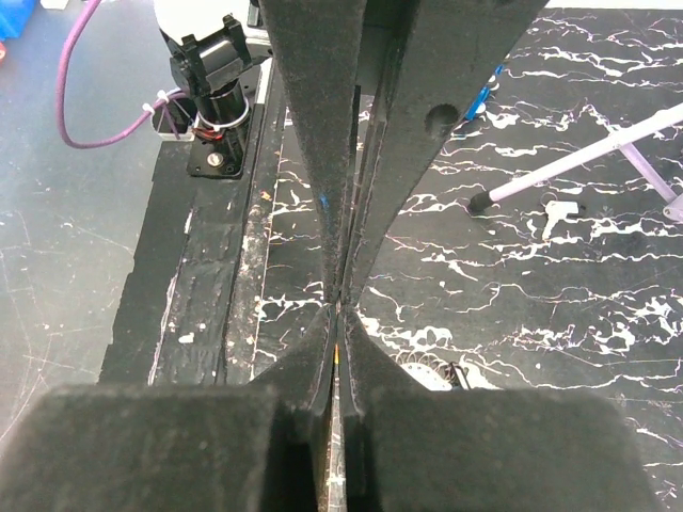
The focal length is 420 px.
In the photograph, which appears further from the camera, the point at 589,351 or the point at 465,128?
the point at 465,128

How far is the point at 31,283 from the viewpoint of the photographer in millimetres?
466

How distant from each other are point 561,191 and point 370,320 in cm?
28.8

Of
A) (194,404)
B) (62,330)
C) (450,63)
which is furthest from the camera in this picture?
(62,330)

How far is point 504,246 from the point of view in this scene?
18.78 inches

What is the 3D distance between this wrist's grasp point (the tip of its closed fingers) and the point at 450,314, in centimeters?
32.0

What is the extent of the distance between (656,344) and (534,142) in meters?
0.28

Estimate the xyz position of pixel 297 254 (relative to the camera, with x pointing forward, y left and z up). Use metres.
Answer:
(0.476, 0.051, 0.007)

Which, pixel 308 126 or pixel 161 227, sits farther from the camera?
pixel 161 227

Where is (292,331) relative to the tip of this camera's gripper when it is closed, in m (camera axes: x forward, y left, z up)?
(0.291, 0.050, -0.055)

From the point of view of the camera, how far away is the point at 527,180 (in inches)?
17.25

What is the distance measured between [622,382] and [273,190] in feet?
1.42

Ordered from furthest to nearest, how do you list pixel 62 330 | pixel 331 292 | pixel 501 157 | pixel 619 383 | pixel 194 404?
pixel 501 157 > pixel 62 330 > pixel 619 383 > pixel 331 292 > pixel 194 404

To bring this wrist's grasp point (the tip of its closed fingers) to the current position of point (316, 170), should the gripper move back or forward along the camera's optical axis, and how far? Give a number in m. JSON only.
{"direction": "back", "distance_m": 0.038}

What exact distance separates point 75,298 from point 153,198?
0.469 ft

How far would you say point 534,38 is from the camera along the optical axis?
2.037 feet

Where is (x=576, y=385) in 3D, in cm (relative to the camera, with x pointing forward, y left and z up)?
(41.2, -23.4, -12.5)

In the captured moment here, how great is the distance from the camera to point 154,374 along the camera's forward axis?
0.42 meters

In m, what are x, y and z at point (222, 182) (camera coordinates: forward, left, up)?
(0.521, 0.149, 0.096)

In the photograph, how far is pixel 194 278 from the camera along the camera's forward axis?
467 mm

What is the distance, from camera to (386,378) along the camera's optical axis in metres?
0.09

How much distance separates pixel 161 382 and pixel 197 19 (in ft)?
1.19

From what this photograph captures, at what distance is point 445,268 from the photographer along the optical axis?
46.7cm

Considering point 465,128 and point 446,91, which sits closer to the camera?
point 446,91

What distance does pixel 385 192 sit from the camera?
114 millimetres

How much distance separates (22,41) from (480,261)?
0.74 meters

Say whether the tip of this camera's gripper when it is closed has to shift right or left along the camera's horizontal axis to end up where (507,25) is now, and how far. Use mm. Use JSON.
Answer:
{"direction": "right", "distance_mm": 32}
